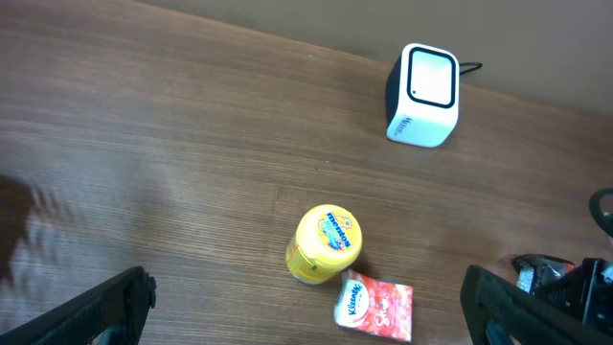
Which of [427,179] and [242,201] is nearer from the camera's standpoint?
[242,201]

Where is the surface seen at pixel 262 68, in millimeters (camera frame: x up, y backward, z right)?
(161, -476, -67)

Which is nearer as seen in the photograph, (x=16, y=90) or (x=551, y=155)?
(x=16, y=90)

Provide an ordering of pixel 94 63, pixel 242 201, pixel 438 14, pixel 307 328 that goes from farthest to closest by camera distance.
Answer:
pixel 438 14
pixel 94 63
pixel 242 201
pixel 307 328

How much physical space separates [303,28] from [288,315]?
440 mm

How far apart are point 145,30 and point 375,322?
1.656ft

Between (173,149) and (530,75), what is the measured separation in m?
0.61

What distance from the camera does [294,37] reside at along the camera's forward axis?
53.6cm

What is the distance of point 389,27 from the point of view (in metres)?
0.51

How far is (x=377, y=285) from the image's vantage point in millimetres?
312

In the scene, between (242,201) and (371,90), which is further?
(371,90)

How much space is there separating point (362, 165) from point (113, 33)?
409 millimetres

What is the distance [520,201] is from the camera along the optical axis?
45.1 cm

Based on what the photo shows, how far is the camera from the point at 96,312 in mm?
72

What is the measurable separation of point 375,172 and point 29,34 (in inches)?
19.94

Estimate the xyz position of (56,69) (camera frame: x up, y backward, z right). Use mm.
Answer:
(135, -399, -325)

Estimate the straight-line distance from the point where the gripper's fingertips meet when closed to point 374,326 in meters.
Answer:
0.24

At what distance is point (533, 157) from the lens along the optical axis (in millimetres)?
505

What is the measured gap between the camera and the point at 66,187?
0.33 meters

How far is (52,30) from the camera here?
429 millimetres

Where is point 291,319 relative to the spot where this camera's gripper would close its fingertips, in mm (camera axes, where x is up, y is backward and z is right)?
(-113, -215, -14)

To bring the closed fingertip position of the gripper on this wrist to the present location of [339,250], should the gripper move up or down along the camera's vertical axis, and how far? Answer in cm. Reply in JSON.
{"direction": "down", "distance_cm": 3.0}

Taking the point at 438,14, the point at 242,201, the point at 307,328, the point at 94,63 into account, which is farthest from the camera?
the point at 438,14

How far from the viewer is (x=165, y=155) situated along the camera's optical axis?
1.213 feet

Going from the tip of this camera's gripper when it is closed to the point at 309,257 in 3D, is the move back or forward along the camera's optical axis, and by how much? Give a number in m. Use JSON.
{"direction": "forward", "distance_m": 0.167}

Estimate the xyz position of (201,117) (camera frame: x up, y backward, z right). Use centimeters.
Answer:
(7.4, -40.8, -13.8)

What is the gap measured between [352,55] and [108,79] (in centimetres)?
37.4
